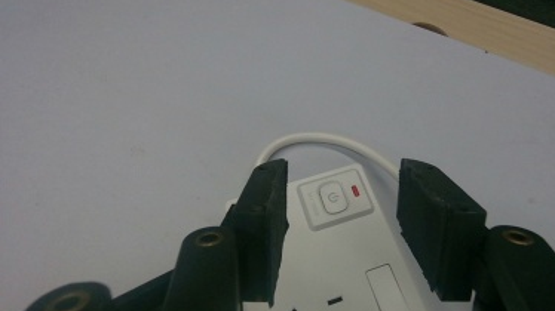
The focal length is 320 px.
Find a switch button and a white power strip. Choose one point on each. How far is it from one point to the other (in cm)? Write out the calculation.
Switch button: at (331, 190), depth ≈ 18.4 cm
White power strip: at (347, 299), depth ≈ 16.0 cm
Gap in the image plane ≈ 5.3 cm
Depth gap = 18.4 − 16.0 = 2.4 cm
Total distance = √(gap in the image plane² + depth gap²) = √(5.3² + 2.4²) = 5.8 cm
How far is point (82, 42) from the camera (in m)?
0.271
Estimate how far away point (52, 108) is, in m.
0.239
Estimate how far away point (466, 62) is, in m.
0.268
